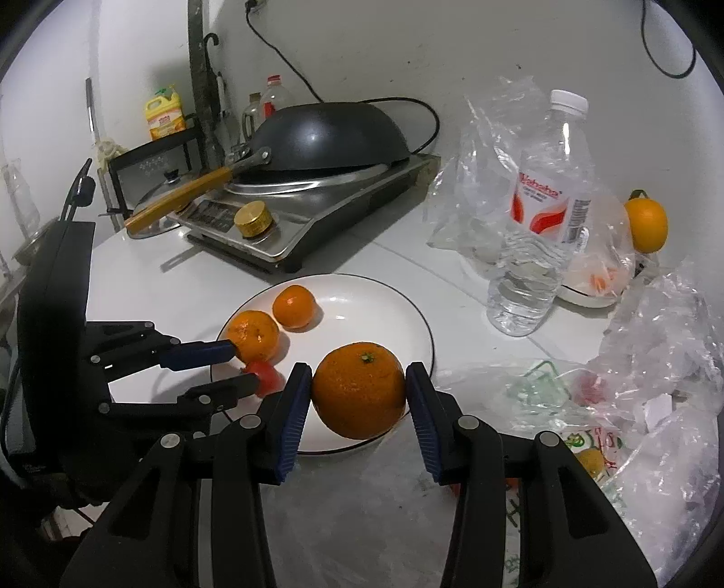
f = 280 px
- Is the tomato near (269, 378) at less than 4in from the camera?
A. Yes
B. No
- B
- How far is pixel (478, 399) from where the picture was taken?
A. 13.7in
B. 6.7in
- B
- Estimate the distance from the camera to pixel (406, 395).
A. 6.3in
B. 4.4in
- B
- Which has the lower depth value, pixel (465, 458) or pixel (225, 363)?
A. pixel (465, 458)
B. pixel (225, 363)
- A
- Along the viewing direction, how far away is pixel (468, 298)?
A. 7.4in
B. 11.4in
- B
- How much distance separates the camera from pixel (262, 352)?
A. 17.9in
B. 8.2in
C. 86.7in
D. 39.4in
- B
- Find the distance between the tomato near (269, 378) and pixel (225, 363).
A. 2.8in
B. 1.7in
- B
- I need the actual distance from pixel (372, 175) to pixel (478, 399), not the on-screen one.
A. 8.1in
B. 19.2in
C. 5.2in
D. 12.4in
- D
